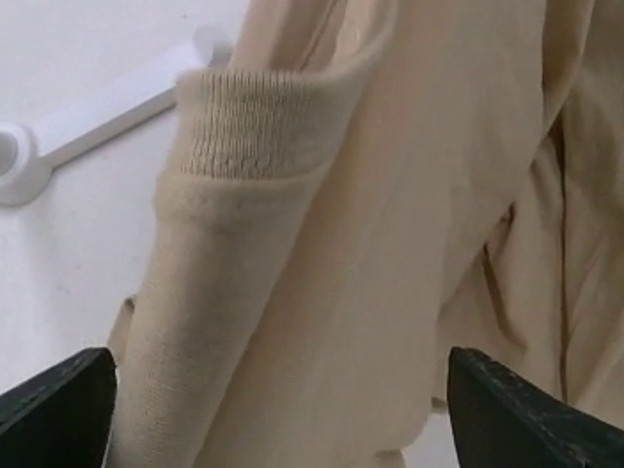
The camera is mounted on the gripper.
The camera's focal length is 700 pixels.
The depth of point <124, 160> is 20.0 inches.
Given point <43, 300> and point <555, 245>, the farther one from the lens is point <43, 300>.
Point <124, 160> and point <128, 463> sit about 16.6 inches from each other.
